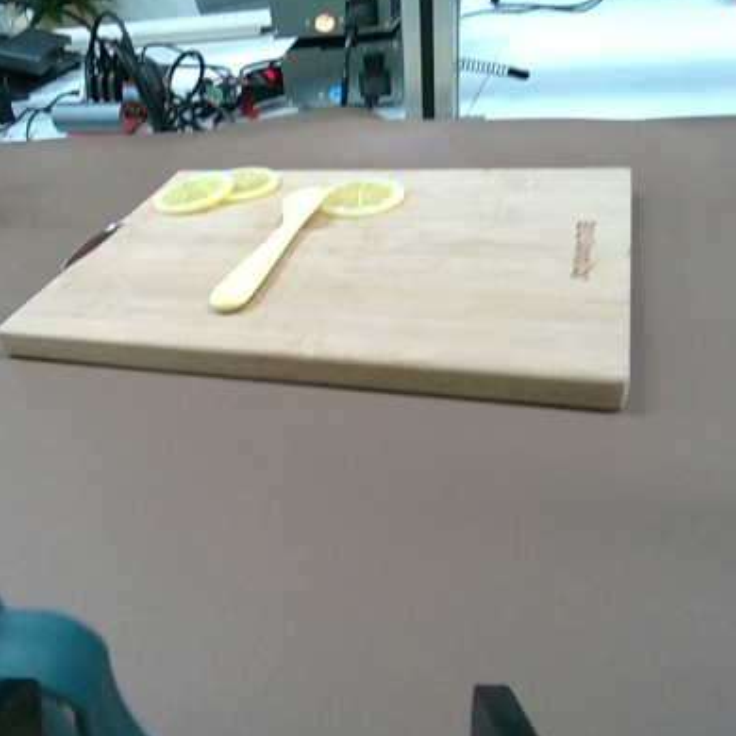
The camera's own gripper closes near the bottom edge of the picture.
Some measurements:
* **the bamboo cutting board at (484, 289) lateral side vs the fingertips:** Right.
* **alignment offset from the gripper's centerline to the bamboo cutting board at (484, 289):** 10 centimeters to the right; 12 centimeters up.
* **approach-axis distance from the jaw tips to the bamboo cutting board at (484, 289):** 22 centimeters.
